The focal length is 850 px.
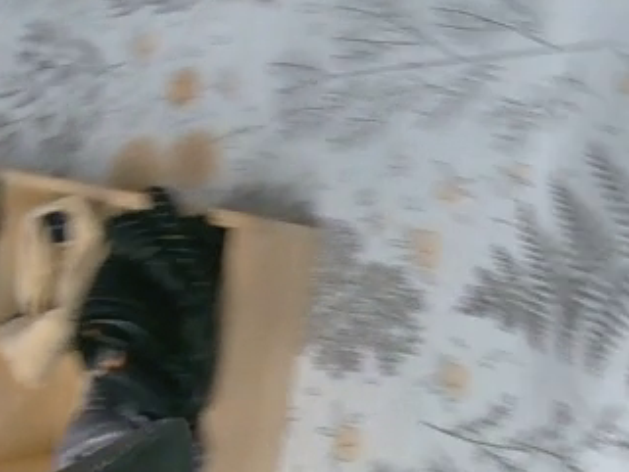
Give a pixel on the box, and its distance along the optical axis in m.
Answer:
(261, 371), 0.381 m

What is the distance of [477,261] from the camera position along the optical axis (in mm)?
357

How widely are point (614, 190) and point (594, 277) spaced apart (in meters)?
0.035

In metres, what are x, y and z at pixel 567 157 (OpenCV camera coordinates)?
(0.103, -0.032, 0.339)

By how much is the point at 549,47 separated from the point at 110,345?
0.213 m

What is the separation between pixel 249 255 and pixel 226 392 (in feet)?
0.192

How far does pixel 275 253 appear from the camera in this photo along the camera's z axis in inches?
14.87

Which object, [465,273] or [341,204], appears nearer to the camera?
[465,273]

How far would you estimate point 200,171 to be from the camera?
0.450 m

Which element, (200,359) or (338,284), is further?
(338,284)

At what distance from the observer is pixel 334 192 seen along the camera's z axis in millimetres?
402

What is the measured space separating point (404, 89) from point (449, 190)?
0.052 meters

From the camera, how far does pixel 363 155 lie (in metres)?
0.395

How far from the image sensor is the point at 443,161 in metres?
0.372

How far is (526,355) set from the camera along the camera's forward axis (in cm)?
34.0

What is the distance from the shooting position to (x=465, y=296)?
1.177 ft

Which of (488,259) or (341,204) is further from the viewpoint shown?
(341,204)

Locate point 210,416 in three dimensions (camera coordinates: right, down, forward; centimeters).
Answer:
(-4.2, 7.5, 35.5)
